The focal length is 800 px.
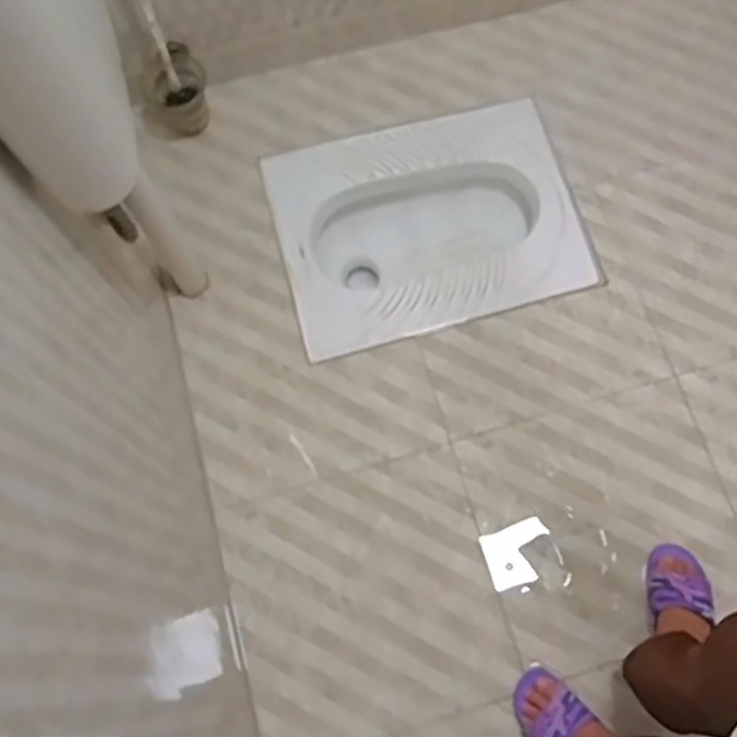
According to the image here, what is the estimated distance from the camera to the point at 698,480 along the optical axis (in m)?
1.289

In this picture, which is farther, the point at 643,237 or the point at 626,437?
the point at 643,237

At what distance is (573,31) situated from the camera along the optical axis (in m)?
1.648

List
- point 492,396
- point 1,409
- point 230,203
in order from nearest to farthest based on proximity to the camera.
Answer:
point 1,409 < point 492,396 < point 230,203

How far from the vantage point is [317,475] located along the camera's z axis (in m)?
1.357

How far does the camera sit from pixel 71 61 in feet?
2.693

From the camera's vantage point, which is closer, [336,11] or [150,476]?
[150,476]

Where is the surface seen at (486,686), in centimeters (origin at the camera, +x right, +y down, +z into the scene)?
(18.1, 48.6, 120.1)

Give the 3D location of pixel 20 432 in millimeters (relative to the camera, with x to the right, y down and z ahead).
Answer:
(-303, 57, 729)

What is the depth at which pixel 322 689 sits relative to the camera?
1.234 metres

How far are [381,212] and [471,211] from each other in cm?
18.2

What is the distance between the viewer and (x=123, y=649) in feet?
2.628

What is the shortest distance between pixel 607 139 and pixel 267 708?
1203 millimetres

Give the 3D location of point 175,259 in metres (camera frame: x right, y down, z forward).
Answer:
(-0.342, -0.195, 1.475)

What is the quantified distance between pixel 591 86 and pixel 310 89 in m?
0.570

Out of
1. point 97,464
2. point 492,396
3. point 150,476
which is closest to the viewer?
point 97,464

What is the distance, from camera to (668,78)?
5.255ft

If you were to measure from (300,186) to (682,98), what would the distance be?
2.579 feet

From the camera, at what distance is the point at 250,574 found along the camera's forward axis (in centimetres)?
130.8

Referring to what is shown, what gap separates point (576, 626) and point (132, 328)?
2.663ft

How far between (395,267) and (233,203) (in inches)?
13.68

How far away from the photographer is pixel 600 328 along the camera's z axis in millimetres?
1413

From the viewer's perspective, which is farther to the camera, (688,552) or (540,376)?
(540,376)
